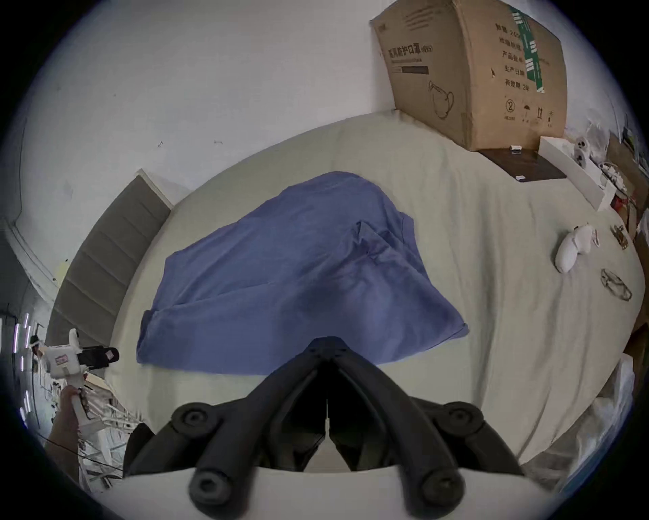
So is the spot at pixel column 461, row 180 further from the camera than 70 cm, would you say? no
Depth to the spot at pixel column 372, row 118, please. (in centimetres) 66.6 cm
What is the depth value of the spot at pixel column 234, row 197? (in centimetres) 58.9 cm
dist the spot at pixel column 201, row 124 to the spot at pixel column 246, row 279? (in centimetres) 97.3 cm
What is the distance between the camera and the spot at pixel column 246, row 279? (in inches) 13.0 in
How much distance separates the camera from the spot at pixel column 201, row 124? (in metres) 0.701 m
